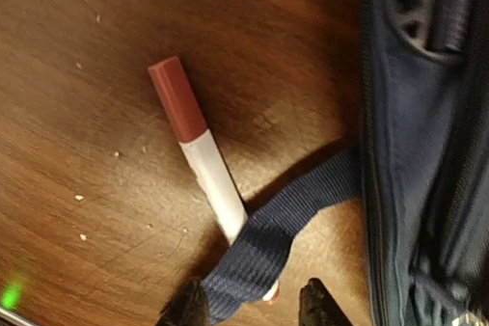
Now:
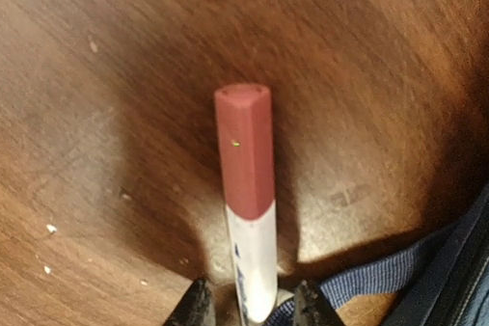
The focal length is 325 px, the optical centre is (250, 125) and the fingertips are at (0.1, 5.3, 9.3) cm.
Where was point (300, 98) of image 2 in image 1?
[203, 59]
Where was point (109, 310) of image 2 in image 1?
[134, 263]
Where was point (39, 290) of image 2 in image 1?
[81, 260]
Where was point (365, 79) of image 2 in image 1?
[241, 33]
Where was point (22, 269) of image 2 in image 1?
[66, 243]
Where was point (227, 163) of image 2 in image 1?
[167, 109]
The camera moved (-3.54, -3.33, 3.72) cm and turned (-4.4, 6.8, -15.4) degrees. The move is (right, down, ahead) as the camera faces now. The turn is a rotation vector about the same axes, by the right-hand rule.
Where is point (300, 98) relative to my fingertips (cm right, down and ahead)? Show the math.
Same point in image 1: (203, 59)
Lens distortion: small
With the camera's turn undone = (203, 59) rotated by (4.4, -6.8, 15.4) degrees = (186, 15)
Parallax in x = 186 - 300 = -114 px
Pixels from centre = 186 - 250 = -64 px
Depth = (focal length · move right - pixels from centre · move ahead) / parallax = (325 · (-3.54) - (-64) · 3.72) / (-114) = (-1150.5 - (-238.08)) / (-114) = -912.42 / (-114) = 8.0 cm
Right of the camera = (x - centre x) · depth / focal length = (300 - 250) · 8.0 / 325 = 1.2 cm
Down from the camera = (y - centre y) · depth / focal length = (98 - 125) · 8.0 / 325 = -0.7 cm
Offset = (right, down, depth) - fingertips = (1.2, -0.7, 8.0) - (0.1, 5.3, 9.3) = (1.1, -6.0, -1.3) cm
Would the fingertips close on that exact spot? no
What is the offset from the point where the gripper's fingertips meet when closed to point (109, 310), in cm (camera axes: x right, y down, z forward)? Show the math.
Same point in image 1: (134, 263)
Lens distortion: too large to triangulate
Estimated depth ≈ 10.3 cm
Right of the camera ≈ -5.4 cm
Down from the camera ≈ 7.1 cm
Offset = (right, down, depth) - fingertips = (-5.4, 7.1, 10.3) - (0.1, 5.3, 9.3) = (-5.5, 1.8, 1.0) cm
Would the fingertips close on that exact spot? no
